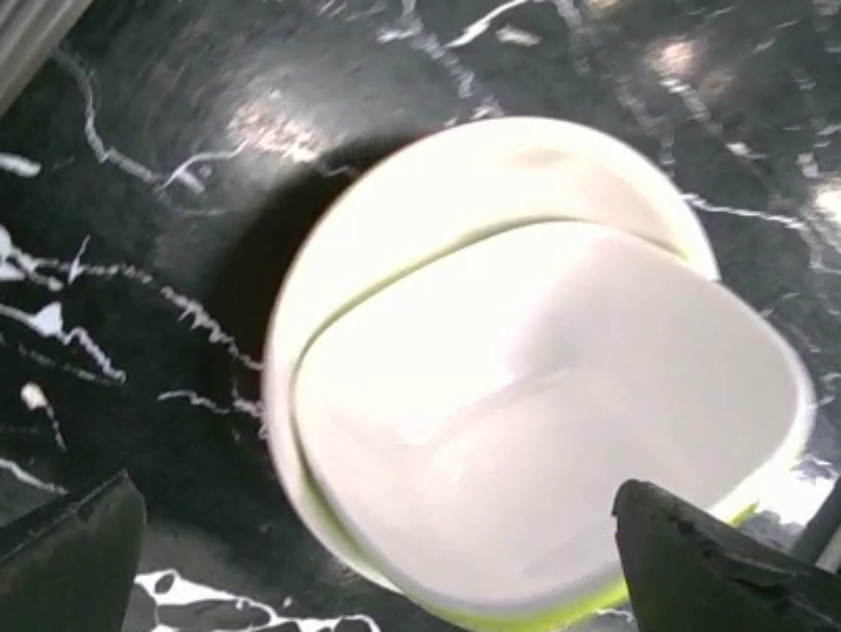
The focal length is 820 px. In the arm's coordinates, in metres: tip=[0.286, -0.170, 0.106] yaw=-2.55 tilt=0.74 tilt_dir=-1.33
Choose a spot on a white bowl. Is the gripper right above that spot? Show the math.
White bowl: at (350, 262)
Where the gripper would land: (334, 443)
Offset right in the picture: about 0.009 m
Offset up in the picture: about 0.040 m
Picture right, in the arm's axes = (cos(yaw), sin(yaw)) = (cos(-2.55), sin(-2.55)) = (-0.830, -0.558)
Picture up, in the arm's axes = (-sin(yaw), cos(yaw)) = (0.558, -0.830)
Move = offset right * picture right + offset up * picture up = 0.009 * (-0.830, -0.558) + 0.040 * (0.558, -0.830) = (0.015, -0.038) m
New position = tip + move = (0.286, -0.170) + (0.015, -0.038) = (0.301, -0.208) m
Length of the move = sqrt(0.015^2 + (-0.038)^2) = 0.041 m
Lined up (within 0.02 m)? 0.041 >= 0.02, so no
